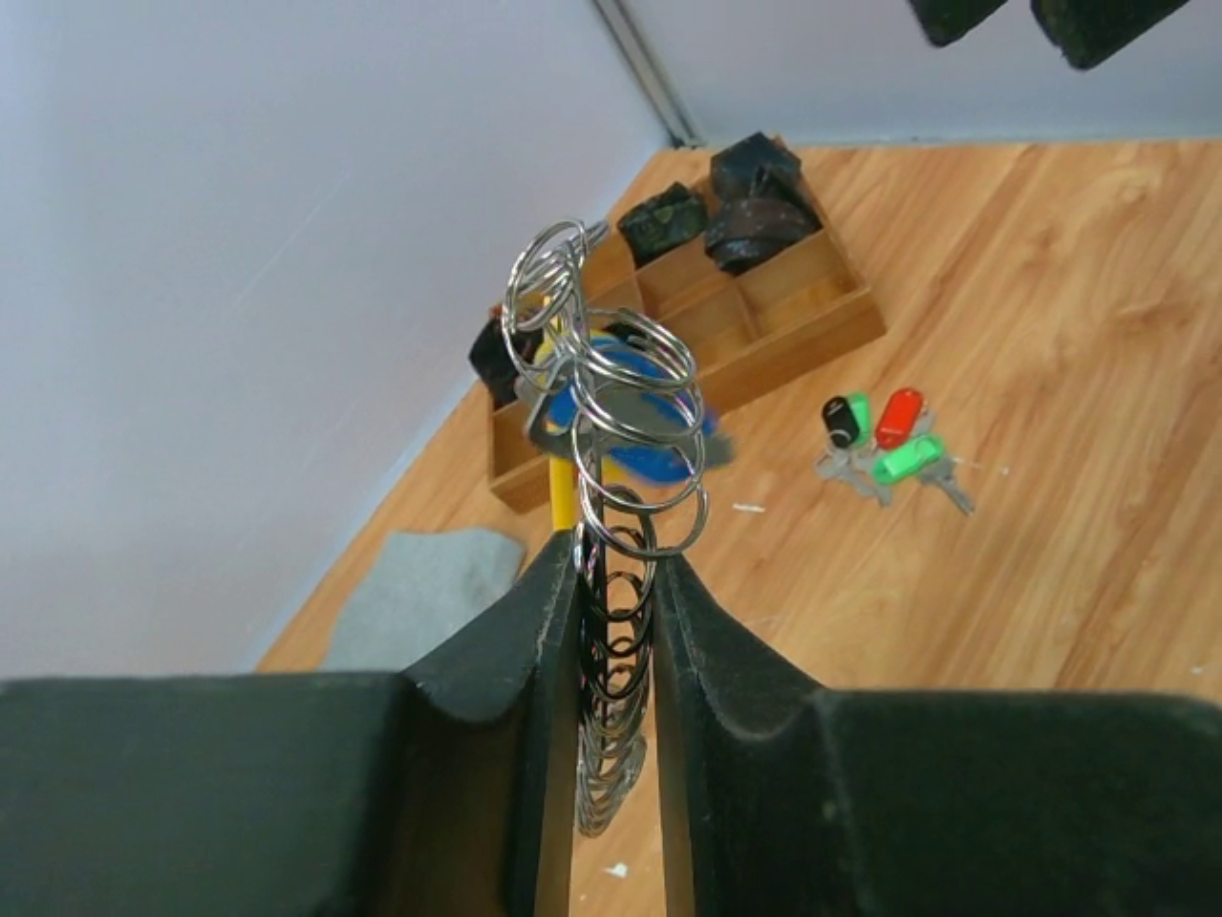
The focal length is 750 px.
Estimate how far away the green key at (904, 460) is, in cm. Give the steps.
Physical span ≈ 4.8 cm
Edges: (873, 476), (941, 442)
Span in the image = √((941 - 873)² + (476 - 442)²) = 76 px
Depth = focal length × physical span / span in the image = 750 × 4.8 / 76 = 47.4 cm
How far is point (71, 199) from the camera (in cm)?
57.8
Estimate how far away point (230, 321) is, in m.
0.674
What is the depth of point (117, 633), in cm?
68.2
